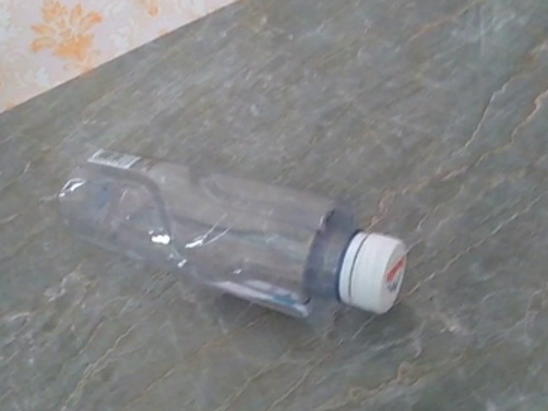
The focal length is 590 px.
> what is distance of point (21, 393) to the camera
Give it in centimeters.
About 29.1cm
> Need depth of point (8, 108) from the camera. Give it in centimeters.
About 47.7cm
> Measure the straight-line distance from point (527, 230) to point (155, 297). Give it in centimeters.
About 18.7cm
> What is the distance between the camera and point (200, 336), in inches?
About 11.3in
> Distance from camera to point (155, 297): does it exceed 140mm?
Yes
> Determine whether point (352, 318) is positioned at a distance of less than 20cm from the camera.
No
